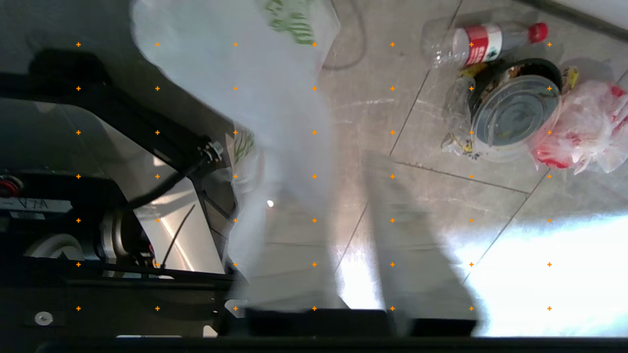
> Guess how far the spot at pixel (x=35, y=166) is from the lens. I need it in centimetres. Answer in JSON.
{"value_cm": 40.6}
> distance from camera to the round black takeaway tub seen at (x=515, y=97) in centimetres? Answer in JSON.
{"value_cm": 58.4}
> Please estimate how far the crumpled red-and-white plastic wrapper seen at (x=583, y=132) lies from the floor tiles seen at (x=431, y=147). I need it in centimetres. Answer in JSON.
{"value_cm": 27.5}
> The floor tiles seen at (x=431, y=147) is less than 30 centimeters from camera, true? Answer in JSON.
{"value": false}
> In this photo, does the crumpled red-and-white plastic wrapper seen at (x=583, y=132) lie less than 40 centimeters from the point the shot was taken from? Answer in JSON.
{"value": false}
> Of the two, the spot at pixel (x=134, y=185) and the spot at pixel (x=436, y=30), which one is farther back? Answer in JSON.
{"value": "spot at pixel (x=436, y=30)"}
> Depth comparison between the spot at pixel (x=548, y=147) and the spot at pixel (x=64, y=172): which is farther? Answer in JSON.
{"value": "spot at pixel (x=548, y=147)"}
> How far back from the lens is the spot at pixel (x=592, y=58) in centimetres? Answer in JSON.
{"value_cm": 60.6}
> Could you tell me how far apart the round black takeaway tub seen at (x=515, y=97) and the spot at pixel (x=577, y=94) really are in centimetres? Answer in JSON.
{"value_cm": 12.7}
